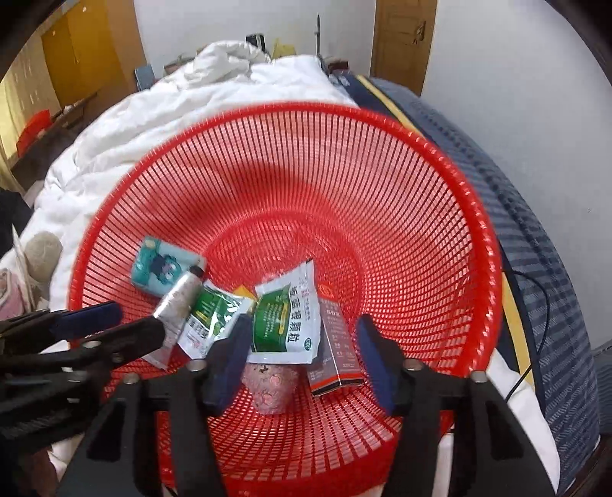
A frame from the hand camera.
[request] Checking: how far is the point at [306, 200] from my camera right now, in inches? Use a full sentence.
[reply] The estimated depth of the point at [306, 200] from the camera is 10.7 inches.
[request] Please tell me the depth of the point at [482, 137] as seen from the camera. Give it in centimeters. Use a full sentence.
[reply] The point at [482, 137] has a depth from the camera of 89.1 centimeters.
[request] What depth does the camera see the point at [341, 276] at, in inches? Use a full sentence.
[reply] The camera is separated from the point at [341, 276] by 9.0 inches.
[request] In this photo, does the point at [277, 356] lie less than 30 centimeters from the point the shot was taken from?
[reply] yep
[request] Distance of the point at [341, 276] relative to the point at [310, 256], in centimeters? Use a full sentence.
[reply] Measured in 3D, the distance from the point at [310, 256] to the point at [341, 276] is 3.9 centimeters.
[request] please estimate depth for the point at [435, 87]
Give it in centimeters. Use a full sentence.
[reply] The distance from the camera to the point at [435, 87] is 110.3 centimeters.
